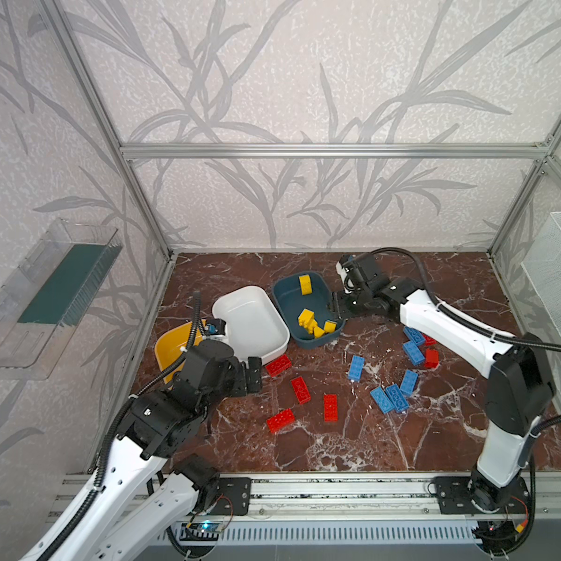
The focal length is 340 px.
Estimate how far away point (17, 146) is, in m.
0.656
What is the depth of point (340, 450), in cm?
81.2
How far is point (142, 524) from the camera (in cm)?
54.2
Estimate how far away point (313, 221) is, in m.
1.178
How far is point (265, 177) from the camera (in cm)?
105.0
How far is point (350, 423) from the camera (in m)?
0.857
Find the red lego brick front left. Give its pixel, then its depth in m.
(284, 418), 0.840 m
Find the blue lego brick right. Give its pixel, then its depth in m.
(408, 384), 0.903 m
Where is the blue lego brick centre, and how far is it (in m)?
(356, 368), 0.935 m
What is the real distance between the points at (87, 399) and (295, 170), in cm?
82.4
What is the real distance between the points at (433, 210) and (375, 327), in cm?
45.0
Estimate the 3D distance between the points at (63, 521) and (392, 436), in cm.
65.2
